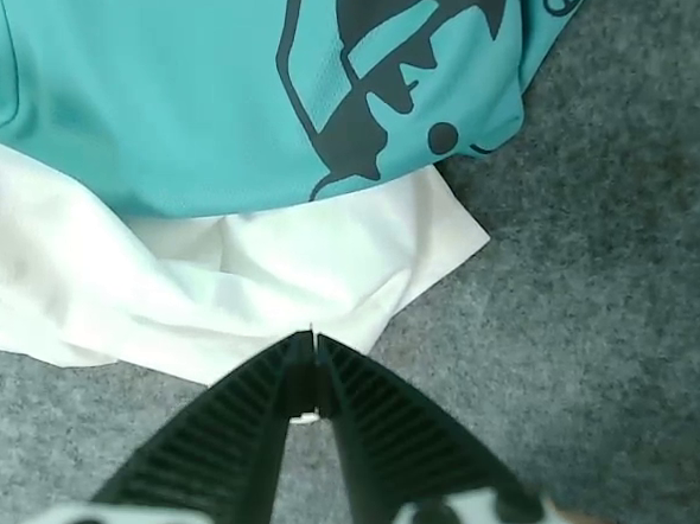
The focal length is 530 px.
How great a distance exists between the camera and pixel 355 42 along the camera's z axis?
15.9cm

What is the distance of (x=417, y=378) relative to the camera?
0.207 metres

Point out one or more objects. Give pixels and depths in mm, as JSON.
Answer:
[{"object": "crumpled white cotton shirt", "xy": [192, 291], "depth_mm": 162}, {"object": "grey felt table cover", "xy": [609, 279], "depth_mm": 195}]

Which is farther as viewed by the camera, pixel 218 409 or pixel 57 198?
pixel 57 198

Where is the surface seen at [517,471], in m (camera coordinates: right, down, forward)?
(0.065, 0.081, 0.209)

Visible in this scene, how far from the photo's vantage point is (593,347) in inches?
7.84

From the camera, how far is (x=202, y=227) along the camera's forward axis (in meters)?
0.180

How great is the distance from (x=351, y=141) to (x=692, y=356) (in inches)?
5.76

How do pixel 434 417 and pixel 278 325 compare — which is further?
pixel 278 325

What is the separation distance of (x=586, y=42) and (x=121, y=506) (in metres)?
0.190

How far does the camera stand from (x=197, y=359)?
17.5 cm

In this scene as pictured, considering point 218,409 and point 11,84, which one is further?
point 11,84

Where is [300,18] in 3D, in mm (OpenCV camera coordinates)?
(-14, -72, 157)

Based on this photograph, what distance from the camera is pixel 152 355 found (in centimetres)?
17.2

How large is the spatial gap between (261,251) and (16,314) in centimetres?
7.4

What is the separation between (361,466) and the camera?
0.086 m

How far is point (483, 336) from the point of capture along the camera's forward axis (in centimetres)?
20.2

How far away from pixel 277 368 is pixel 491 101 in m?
0.105
